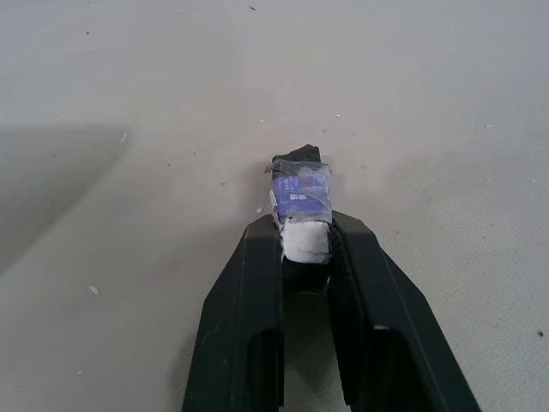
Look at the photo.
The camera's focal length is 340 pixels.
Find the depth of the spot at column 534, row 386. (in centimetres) The camera is 7.9 cm from the spot at column 534, row 386.
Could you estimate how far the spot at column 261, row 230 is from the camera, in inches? The spot at column 261, row 230 sits about 3.3 in away.
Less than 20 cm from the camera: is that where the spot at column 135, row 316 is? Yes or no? Yes.
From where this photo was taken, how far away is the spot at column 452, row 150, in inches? 4.8 in from the camera.
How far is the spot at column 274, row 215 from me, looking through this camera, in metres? Estimated at 0.088 m.
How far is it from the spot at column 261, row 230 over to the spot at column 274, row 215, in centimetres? I'd say 0.7 cm.
